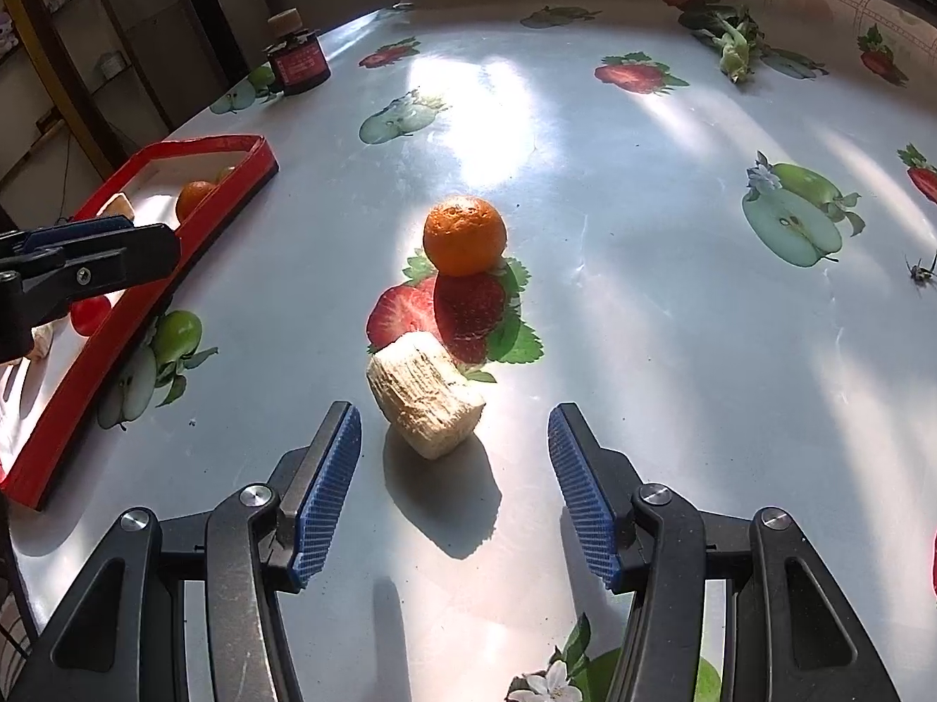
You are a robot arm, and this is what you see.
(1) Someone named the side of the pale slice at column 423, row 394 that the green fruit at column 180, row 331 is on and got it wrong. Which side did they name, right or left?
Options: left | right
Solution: right
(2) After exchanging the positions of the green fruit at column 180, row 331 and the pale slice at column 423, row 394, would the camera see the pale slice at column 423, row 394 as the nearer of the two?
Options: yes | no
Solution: no
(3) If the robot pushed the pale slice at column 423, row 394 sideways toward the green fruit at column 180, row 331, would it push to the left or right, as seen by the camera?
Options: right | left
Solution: left
